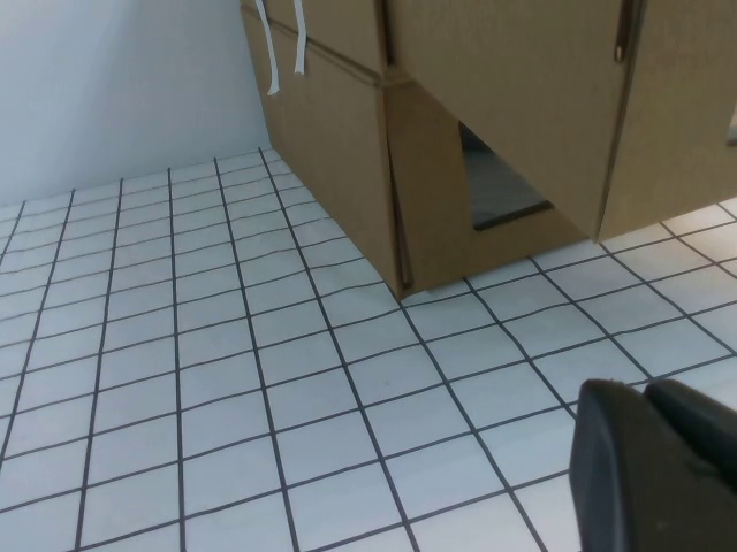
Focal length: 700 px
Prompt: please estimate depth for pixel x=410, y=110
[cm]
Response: Around 38.6 cm

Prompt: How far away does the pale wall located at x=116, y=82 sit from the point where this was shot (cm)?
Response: Around 66.9 cm

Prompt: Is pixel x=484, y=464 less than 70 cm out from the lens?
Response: Yep

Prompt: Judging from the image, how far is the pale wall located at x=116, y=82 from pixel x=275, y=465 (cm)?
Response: Around 46.9 cm

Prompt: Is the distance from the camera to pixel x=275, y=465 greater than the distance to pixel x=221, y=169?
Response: Nope

